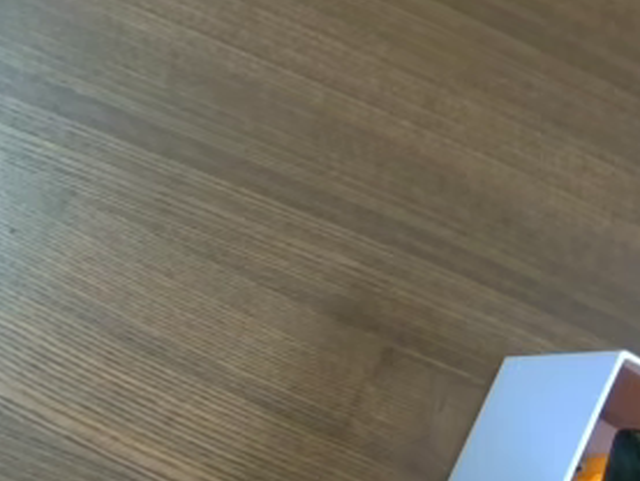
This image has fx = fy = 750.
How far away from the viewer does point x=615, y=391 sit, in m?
0.336 m, roughly.
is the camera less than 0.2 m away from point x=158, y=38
No
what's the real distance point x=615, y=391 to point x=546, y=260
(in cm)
I get 8.5 cm.
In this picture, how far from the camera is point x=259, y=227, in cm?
Maybe 36.5 cm.
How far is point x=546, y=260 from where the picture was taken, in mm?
The camera is 400 mm from point x=546, y=260.
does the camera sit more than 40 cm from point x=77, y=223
No
